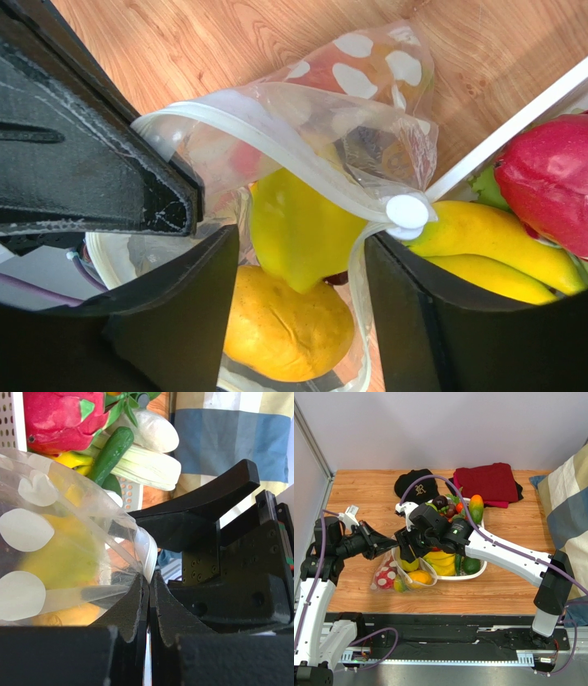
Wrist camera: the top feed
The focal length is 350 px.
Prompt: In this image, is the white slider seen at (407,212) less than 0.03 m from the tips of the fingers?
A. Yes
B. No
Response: B

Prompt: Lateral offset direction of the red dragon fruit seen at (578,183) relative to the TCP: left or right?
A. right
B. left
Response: A

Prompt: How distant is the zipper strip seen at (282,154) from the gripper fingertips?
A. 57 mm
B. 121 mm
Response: A

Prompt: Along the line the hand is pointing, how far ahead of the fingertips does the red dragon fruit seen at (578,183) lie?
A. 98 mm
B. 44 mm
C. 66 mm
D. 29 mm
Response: B

